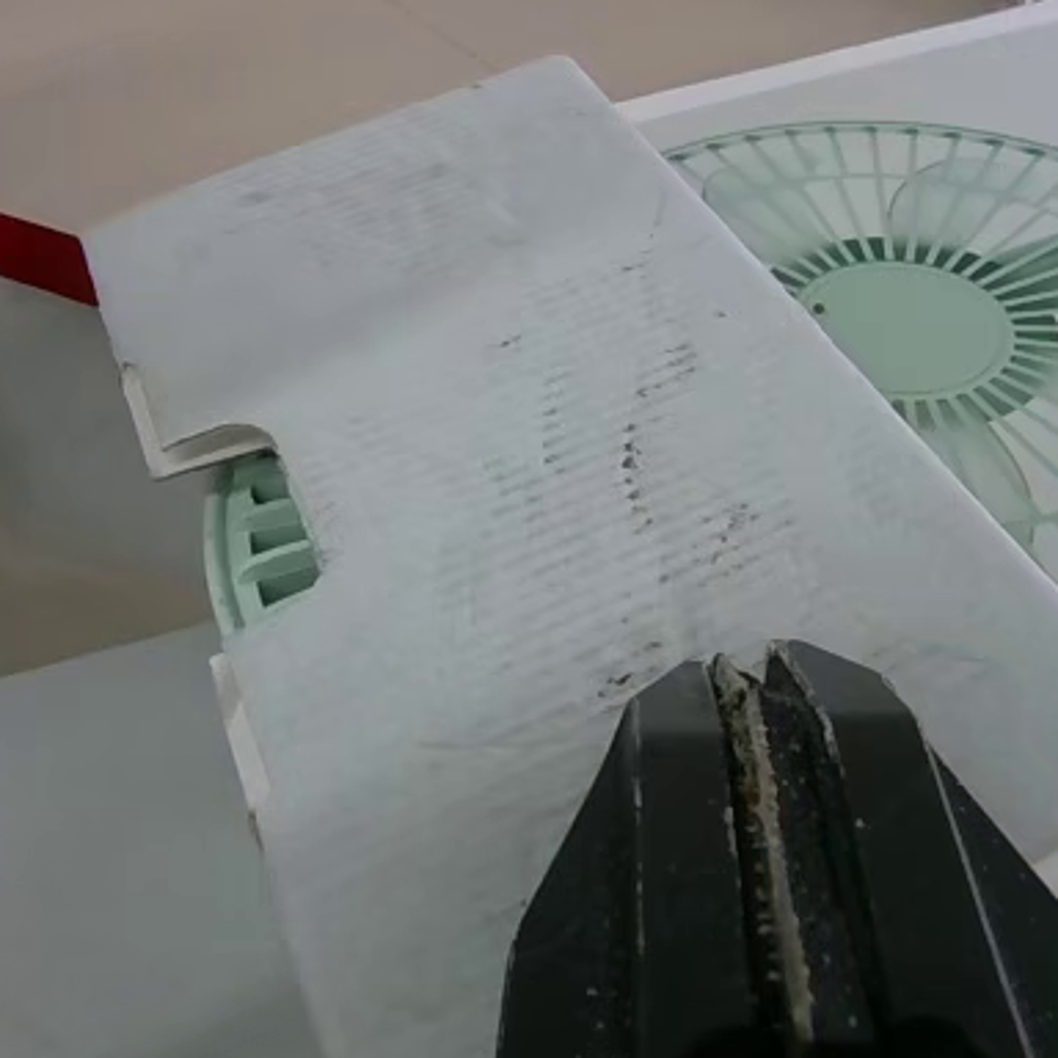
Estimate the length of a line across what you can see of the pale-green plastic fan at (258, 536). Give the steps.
Actual size ≈ 1.2 cm
Edges: (204, 558), (301, 519)
Size in the image = sqrt((301 - 204)^2 + (558 - 519)^2) = 105 px
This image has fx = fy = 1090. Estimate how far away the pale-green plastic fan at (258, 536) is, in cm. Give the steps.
Depth = focal length * actual size / size in the image = 1090 * 1.2 / 105 = 12.5 cm
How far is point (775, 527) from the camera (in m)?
0.118
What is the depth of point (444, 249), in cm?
14.9
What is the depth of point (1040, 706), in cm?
10.2
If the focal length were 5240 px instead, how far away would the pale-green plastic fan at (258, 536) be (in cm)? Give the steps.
Depth = focal length * actual size / size in the image = 5240 * 1.2 / 105 = 59.9 cm
